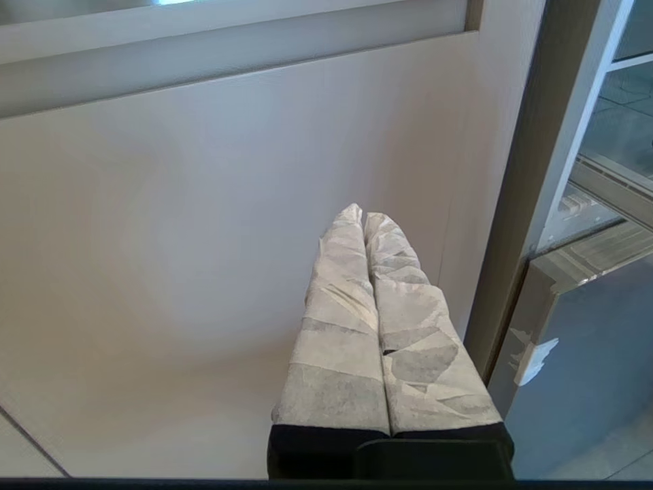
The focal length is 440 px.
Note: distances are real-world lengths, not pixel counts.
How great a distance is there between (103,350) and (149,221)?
0.136m

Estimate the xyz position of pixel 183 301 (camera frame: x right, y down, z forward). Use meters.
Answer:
(-0.130, 0.050, 0.397)

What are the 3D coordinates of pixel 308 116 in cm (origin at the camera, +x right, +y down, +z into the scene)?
(-1.5, -10.0, 34.7)

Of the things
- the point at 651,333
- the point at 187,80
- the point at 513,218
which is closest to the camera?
the point at 187,80

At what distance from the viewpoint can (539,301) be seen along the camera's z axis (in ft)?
1.811

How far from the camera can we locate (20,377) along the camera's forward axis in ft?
1.204

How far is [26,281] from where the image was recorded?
324 mm

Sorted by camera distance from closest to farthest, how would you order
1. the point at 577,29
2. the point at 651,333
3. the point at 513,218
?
the point at 577,29
the point at 513,218
the point at 651,333

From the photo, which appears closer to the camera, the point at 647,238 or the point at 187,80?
the point at 187,80

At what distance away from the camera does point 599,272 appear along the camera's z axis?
536 millimetres

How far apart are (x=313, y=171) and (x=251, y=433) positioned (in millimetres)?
370

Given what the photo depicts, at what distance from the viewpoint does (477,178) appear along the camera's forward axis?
18.58 inches

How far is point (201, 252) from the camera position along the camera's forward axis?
1.232 ft

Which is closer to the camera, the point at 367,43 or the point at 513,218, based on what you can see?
the point at 367,43

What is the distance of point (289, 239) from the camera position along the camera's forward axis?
409 mm

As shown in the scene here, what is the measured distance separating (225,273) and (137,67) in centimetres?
18.2

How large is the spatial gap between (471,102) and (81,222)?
1.122 ft

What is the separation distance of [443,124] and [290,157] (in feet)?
0.492

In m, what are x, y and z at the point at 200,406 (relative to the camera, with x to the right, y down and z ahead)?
(-0.143, 0.181, 0.492)

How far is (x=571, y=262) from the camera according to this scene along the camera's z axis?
0.551 metres

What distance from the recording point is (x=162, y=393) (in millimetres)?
452

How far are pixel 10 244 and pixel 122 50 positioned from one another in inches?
6.11

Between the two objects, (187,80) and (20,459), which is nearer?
(187,80)
